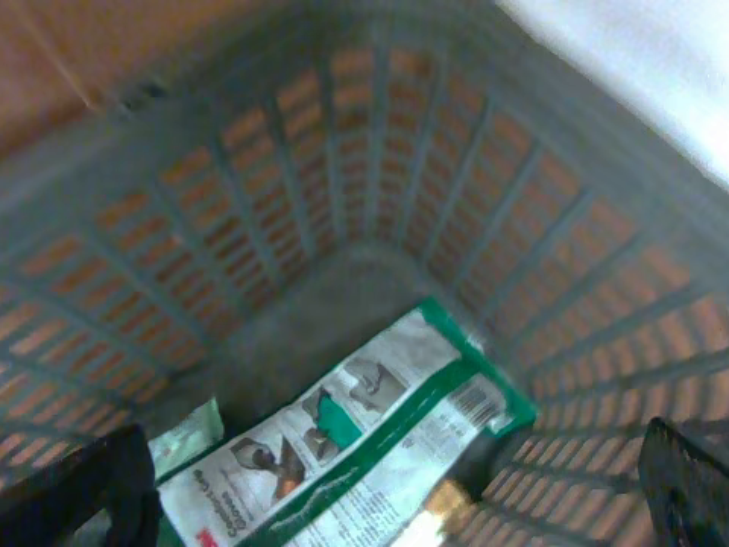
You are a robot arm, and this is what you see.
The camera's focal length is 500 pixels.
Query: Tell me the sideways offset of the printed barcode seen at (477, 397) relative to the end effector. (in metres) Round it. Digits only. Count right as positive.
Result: 0.06
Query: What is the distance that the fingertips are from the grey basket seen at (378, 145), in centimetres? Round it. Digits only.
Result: 26
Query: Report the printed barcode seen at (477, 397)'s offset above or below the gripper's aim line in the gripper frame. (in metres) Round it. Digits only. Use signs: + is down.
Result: 0.18
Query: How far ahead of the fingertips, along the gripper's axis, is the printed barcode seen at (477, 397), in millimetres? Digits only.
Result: 235
